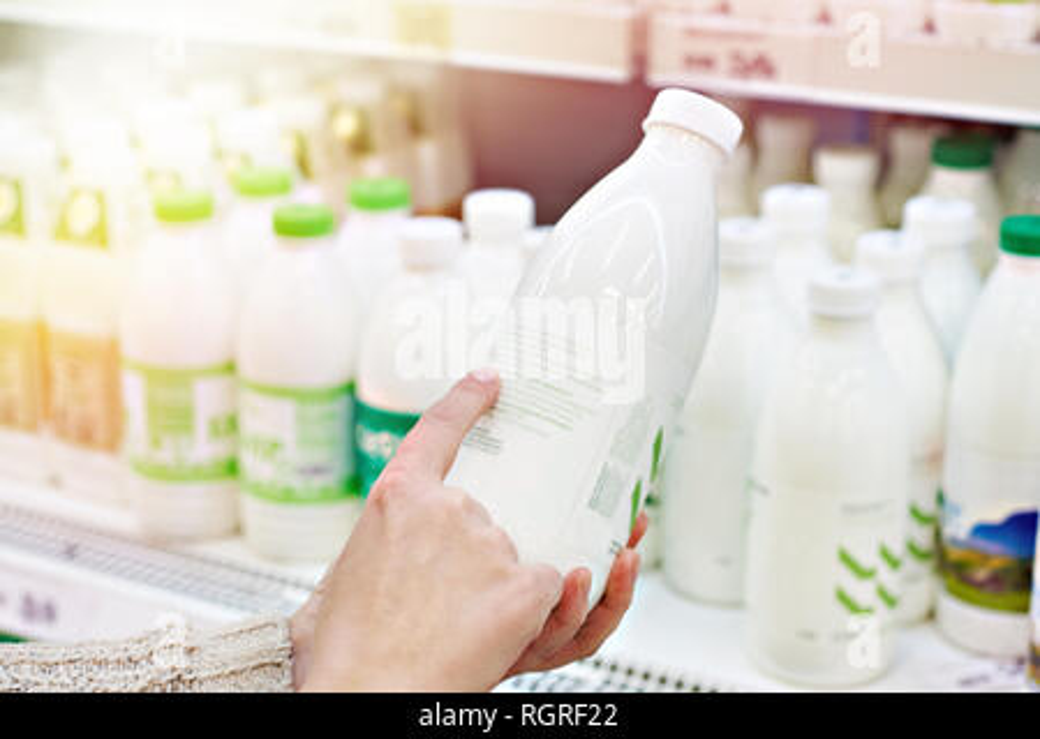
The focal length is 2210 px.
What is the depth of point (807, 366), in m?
1.193
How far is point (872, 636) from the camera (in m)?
1.226
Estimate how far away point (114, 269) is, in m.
1.445
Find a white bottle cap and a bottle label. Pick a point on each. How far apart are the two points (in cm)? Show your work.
White bottle cap: pixel (696, 116), depth ~ 101.4 cm
Bottle label: pixel (296, 442), depth ~ 134.2 cm
Offset in the image plane ~ 27.0 cm
Depth offset = 134.2 - 101.4 = 32.8 cm
Straight-line distance = sqrt(offset in the image plane**2 + depth offset**2) = sqrt(27.0**2 + 32.8**2) = 42.5 cm
